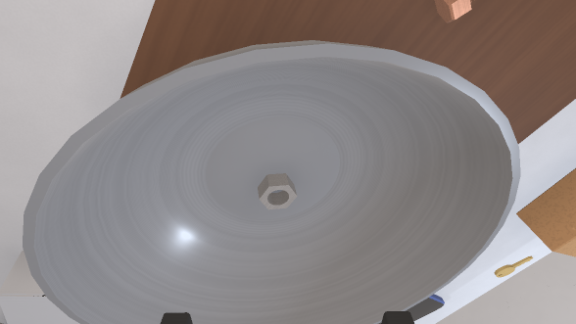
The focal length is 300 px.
Tell me how far into the scene the bowl at (204, 225) sits, measured from the camera. Answer in centimeters.
19 cm
Answer this for the image: the nut at (278, 197) closer to the camera than the spot at pixel (73, 30)? Yes or no?
No
If I'm looking through this camera, how far away is the key at (509, 267)? Answer in centimeters.
32 cm
what is distance between the key at (509, 267) and the spot at pixel (572, 47)
Answer in centimeters.
25 cm
Of the two, the spot at pixel (72, 295) and the spot at pixel (58, 203), which is closest to the camera?
The spot at pixel (58, 203)
I'd like the distance from the camera to the spot at pixel (413, 232). Answer in centimeters.
18 cm
How far does the spot at pixel (359, 66) lie from the point of view of this shot? Answer in centimeters.
11 cm
Between the bowl at (204, 225) and the nut at (278, 197), what's the distance? Answer in centimeters.
5 cm
